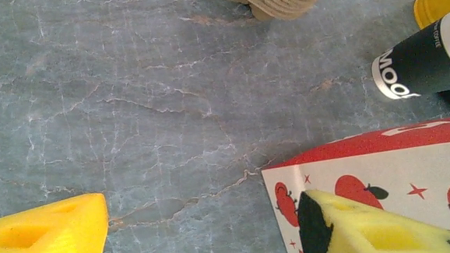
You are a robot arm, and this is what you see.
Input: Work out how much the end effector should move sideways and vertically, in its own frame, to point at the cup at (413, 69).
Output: right 23.8 cm, then down 5.2 cm
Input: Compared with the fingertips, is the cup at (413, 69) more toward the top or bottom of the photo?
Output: top
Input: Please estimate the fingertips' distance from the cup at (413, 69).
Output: ~35.1 cm
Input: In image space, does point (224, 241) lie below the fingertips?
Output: yes
